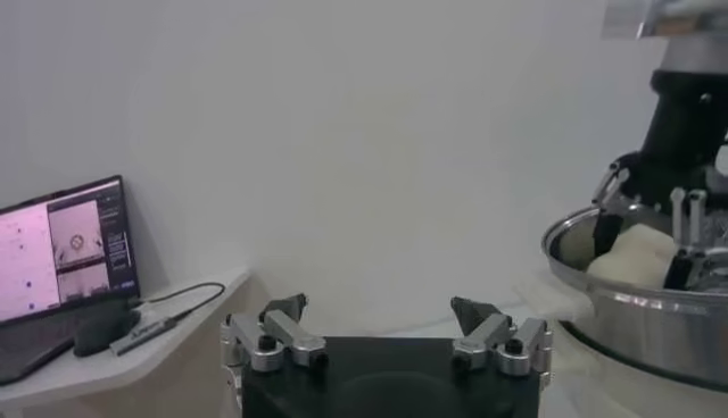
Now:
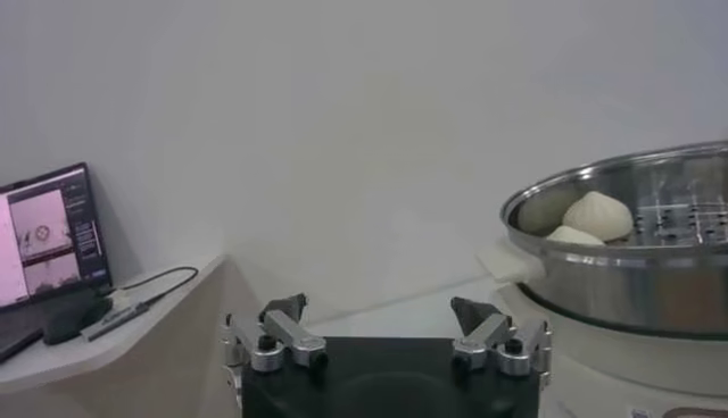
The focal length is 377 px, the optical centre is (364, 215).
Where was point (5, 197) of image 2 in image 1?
[44, 205]
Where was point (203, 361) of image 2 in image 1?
[223, 377]
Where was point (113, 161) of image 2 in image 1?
[147, 175]
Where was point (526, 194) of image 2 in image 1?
[567, 224]
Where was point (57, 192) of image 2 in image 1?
[93, 203]
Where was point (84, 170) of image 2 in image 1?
[119, 183]
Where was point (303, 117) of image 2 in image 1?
[334, 137]
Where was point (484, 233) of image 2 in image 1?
[515, 260]
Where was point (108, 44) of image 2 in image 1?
[150, 62]
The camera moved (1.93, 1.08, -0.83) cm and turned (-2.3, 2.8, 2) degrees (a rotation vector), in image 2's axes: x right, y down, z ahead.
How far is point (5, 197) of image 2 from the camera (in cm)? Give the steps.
In image 1: (44, 205)
Lens distortion: small
With the camera's turn undone = (44, 205) rotated by (2.3, -2.8, -2) degrees = (10, 201)
Parallax in x = 10 - 5 = 5 px, too small to triangulate
Estimated depth ≈ 75.7 cm
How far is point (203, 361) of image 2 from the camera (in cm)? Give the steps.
In image 1: (223, 377)
Lens distortion: small
With the camera's turn undone = (223, 377) rotated by (2.3, -2.8, -2) degrees = (210, 367)
Parallax in x = 210 - 203 = 7 px, too small to triangulate
Estimated depth ≈ 83.6 cm
